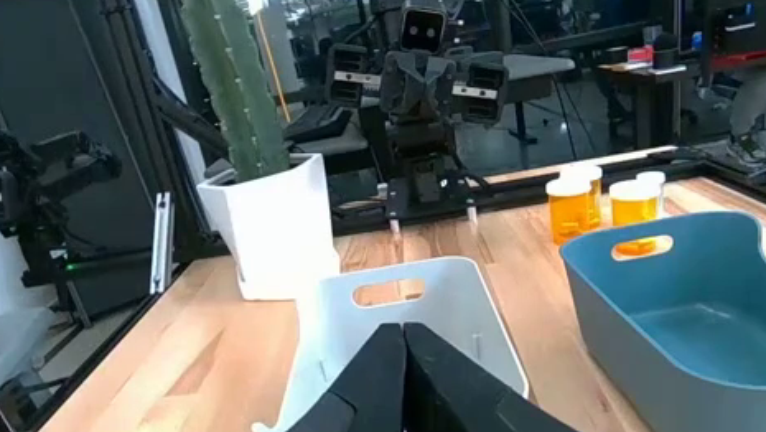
* **the teal bin at pixel 732,348 observed depth:** 0.369 m
* **the teal bin at pixel 732,348 in-plane fingertip correction:** 0.246 m right and 0.136 m down
